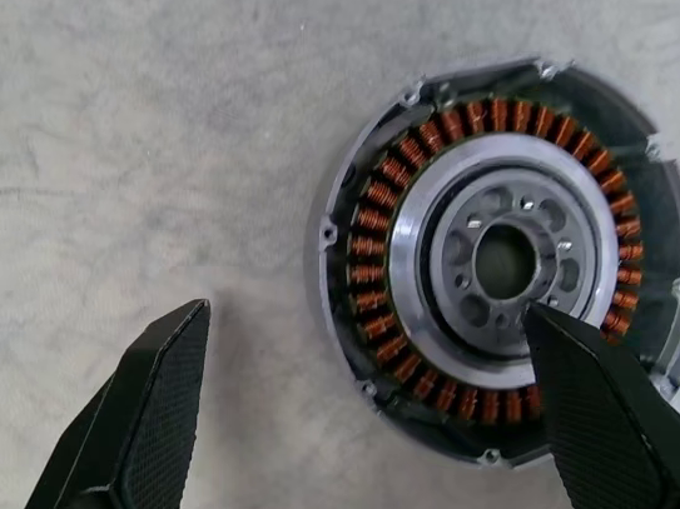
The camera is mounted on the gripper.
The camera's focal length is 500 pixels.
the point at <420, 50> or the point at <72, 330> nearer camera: The point at <72, 330>.
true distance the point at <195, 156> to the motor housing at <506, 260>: 7.8 cm.
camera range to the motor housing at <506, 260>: 11.8 cm.
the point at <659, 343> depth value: 11.8 cm.
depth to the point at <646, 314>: 11.9 cm.
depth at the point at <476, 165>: 11.1 cm.
